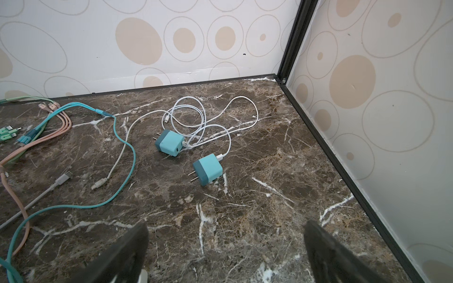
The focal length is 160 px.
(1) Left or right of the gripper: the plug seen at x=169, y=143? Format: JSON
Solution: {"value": "left"}
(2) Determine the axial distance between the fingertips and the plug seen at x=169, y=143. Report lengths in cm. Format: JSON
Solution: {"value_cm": 22.1}
